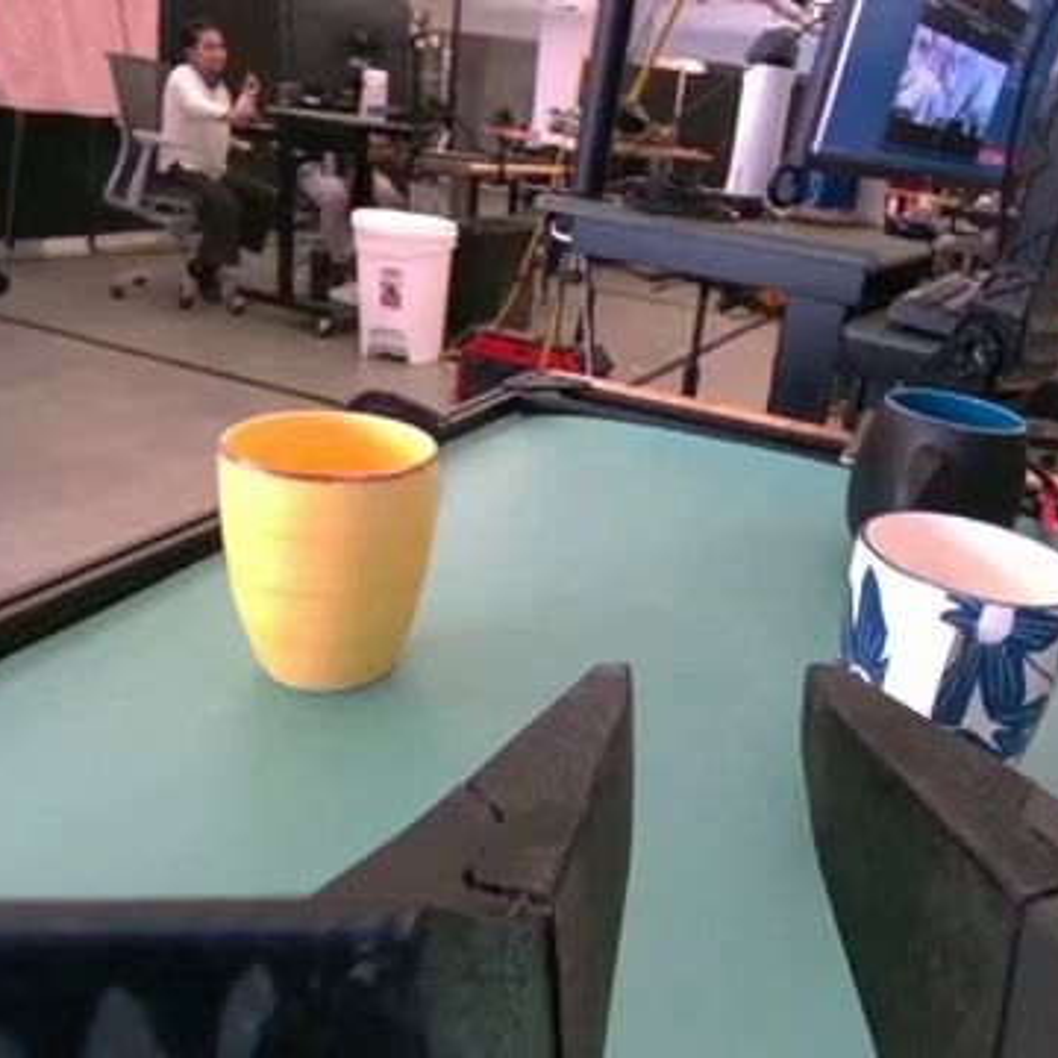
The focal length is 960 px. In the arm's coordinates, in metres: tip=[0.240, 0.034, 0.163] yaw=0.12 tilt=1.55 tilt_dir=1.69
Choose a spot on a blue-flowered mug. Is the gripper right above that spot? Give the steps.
Blue-flowered mug: at (965, 624)
Going straight down, the gripper lands: below the image
Offset right in the image: about 0.107 m
Offset up in the image: about 0.186 m
Image right, in the arm's axes = (cos(yaw), sin(yaw)) = (cos(0.12), sin(0.12)) = (0.993, 0.120)
Image up, in the arm's axes = (-sin(yaw), cos(yaw)) = (-0.120, 0.993)
Move = offset right * image right + offset up * image up = 0.107 * (0.993, 0.120) + 0.186 * (-0.120, 0.993) = (0.084, 0.198) m
Target = tip + move = (0.240, 0.034) + (0.084, 0.198) = (0.324, 0.232) m
Distance to move = sqrt(0.084^2 + 0.198^2) = 0.215 m
Lined up (within 0.02 m)? 0.215 >= 0.02, so no
